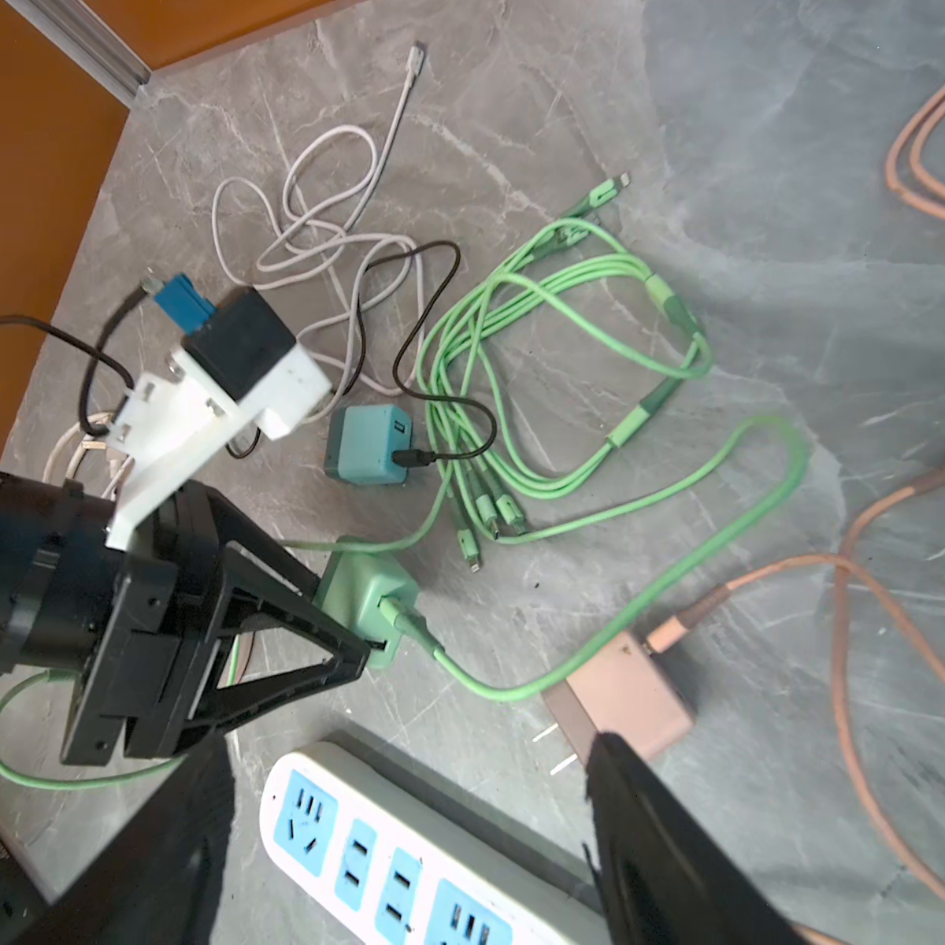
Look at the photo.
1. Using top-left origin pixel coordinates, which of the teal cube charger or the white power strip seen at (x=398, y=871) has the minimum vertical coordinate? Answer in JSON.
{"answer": "the teal cube charger"}
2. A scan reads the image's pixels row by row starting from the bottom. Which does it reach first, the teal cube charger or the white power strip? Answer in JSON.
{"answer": "the white power strip"}
